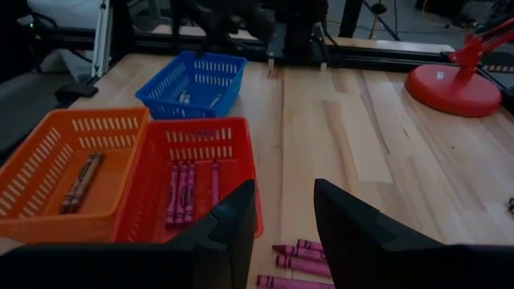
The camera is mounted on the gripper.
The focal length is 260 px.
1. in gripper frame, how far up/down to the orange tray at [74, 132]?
down 3.9 cm
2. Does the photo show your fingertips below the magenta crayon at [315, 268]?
no
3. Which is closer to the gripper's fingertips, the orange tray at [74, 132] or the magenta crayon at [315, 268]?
the magenta crayon
